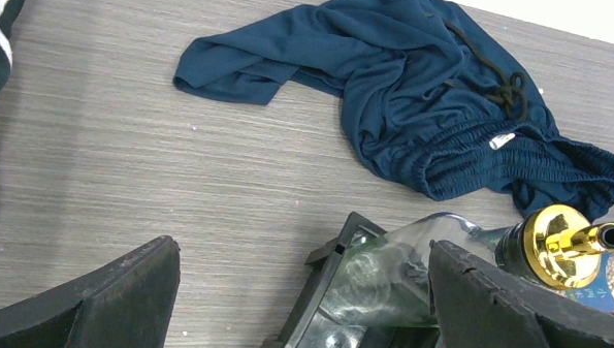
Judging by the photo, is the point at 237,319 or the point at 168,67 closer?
the point at 237,319

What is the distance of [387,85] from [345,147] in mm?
77

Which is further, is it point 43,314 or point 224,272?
point 224,272

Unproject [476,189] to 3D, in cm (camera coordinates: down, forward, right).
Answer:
(1.7, 47.3, 18.1)

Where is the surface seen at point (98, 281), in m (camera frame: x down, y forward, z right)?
(0.025, 0.101, -0.048)

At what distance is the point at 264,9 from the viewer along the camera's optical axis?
49.4 centimetres

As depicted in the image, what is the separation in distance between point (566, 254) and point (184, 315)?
301 millimetres

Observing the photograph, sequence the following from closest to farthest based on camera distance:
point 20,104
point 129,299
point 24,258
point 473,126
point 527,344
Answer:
1. point 527,344
2. point 129,299
3. point 24,258
4. point 20,104
5. point 473,126

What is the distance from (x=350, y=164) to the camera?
1.526ft

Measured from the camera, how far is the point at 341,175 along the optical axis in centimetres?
45.8

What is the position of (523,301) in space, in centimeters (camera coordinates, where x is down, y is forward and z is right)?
(2.5, 8.6, 4.3)

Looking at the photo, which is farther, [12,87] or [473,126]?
[473,126]

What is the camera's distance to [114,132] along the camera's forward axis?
1.333 ft

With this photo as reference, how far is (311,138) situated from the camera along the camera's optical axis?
1.513 ft

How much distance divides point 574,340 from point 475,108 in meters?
0.455

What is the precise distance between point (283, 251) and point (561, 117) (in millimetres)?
413

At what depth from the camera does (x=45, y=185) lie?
376mm

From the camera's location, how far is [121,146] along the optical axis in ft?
1.326

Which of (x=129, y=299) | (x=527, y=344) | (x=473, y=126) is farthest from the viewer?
(x=473, y=126)

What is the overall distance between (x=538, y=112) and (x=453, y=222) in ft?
1.100

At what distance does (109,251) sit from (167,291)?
270mm

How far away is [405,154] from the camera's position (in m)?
0.451

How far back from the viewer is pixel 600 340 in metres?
0.060
